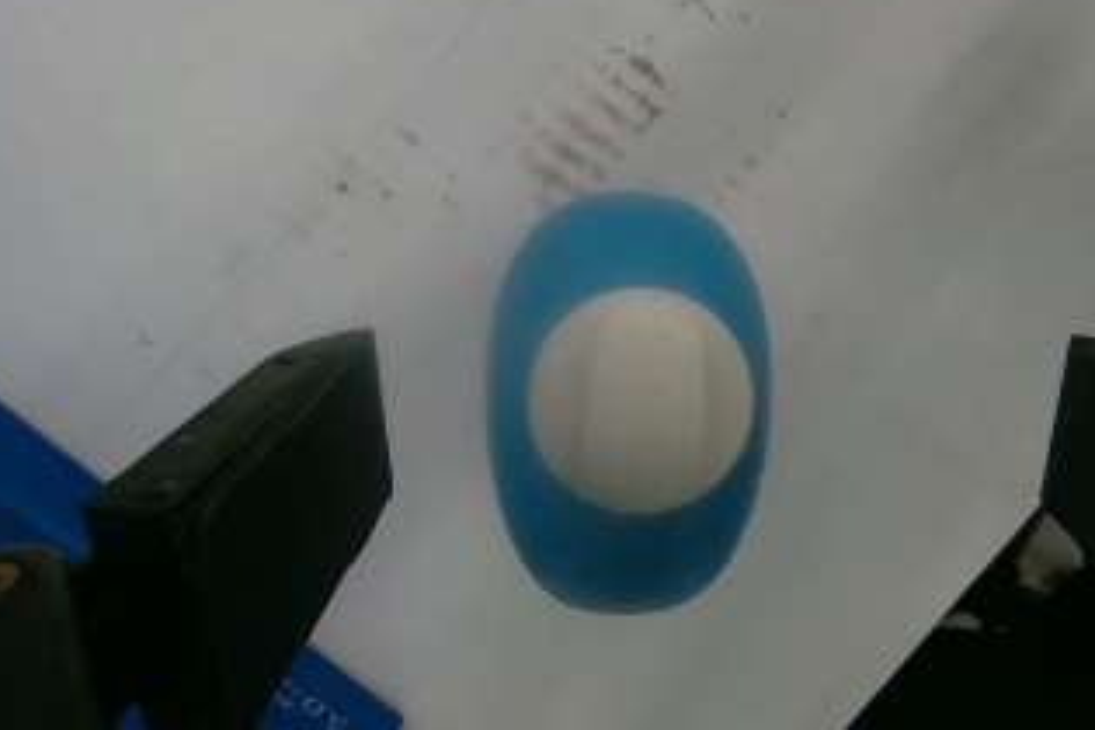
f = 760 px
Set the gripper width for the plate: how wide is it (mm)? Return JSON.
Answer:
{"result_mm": null}
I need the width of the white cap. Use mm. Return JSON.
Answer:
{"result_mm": 32}
